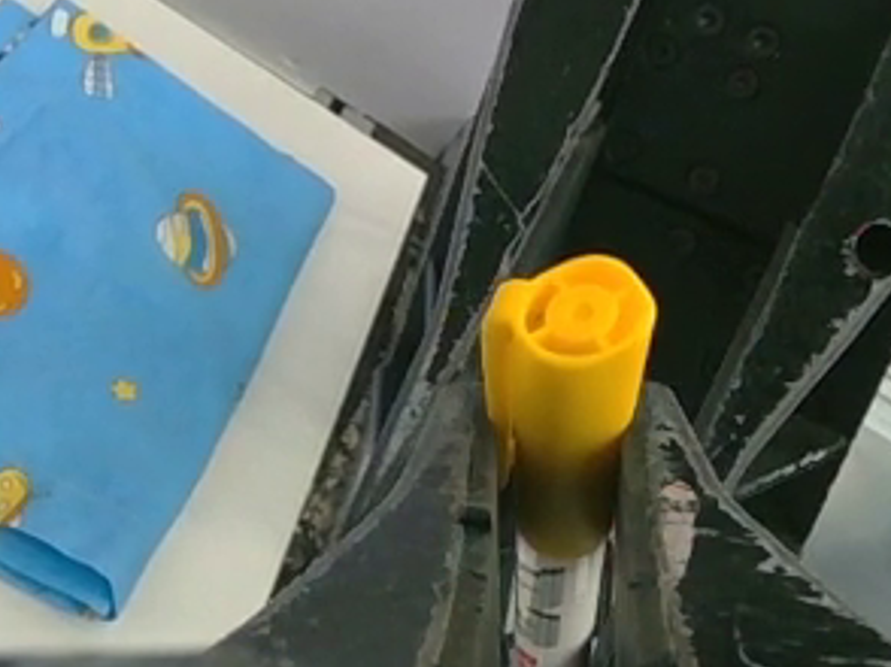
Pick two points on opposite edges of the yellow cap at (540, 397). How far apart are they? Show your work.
Actual span: about 1.4 cm
Endpoints: (484, 385), (632, 418)
Span in the image = sqrt((632 - 484)^2 + (418 - 385)^2) = 152 px
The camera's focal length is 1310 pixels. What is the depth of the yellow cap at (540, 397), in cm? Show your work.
Depth = focal length * actual span / span in the image = 1310 * 1.4 / 152 = 12.1 cm
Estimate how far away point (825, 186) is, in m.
0.21
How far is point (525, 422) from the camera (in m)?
0.12
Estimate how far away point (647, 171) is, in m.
0.22
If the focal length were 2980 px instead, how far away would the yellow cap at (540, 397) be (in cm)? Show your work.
Depth = focal length * actual span / span in the image = 2980 * 1.4 / 152 = 27.4 cm
